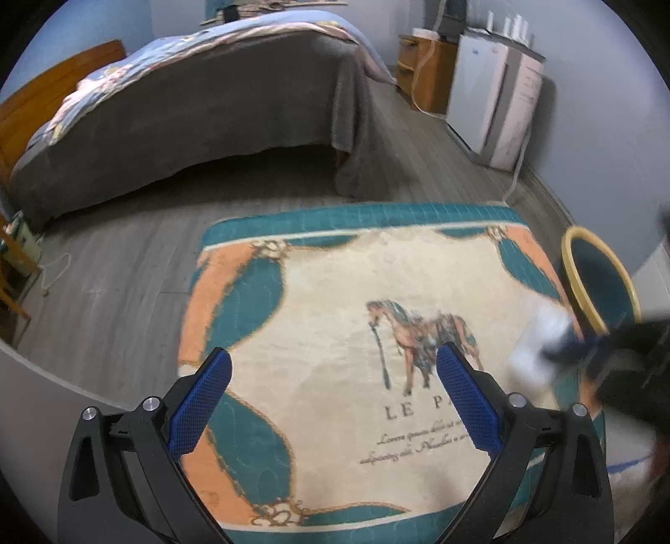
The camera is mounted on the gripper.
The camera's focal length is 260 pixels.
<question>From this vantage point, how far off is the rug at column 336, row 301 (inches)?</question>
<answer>~11.0 inches</answer>
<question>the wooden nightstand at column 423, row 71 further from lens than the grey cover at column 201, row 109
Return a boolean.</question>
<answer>true</answer>
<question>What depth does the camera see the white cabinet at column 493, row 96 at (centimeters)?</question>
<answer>~65.6 centimeters</answer>
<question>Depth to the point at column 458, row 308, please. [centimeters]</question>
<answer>~27.3 centimeters</answer>
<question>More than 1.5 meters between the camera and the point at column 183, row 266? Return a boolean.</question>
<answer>false</answer>
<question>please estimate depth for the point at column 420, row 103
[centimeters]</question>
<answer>~126.5 centimeters</answer>
